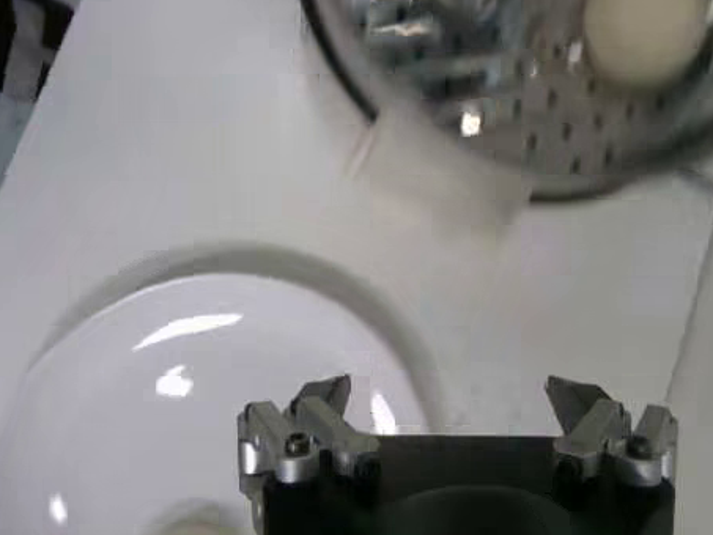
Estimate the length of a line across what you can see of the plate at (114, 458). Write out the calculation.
Physical span ≈ 19.5 cm
Opposite edges: (199, 276), (204, 523)
Span in the image = √((204 - 199)² + (523 - 276)²) = 247 px
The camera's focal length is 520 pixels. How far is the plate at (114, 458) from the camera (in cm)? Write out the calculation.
Distance from the camera = focal length × physical span / span in the image = 520 × 19.5 / 247 = 41.1 cm
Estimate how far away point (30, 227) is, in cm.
38.3
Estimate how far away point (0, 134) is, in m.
0.814
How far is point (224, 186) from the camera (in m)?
0.415
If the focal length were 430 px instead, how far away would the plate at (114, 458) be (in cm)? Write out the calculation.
Distance from the camera = focal length × physical span / span in the image = 430 × 19.5 / 247 = 33.9 cm
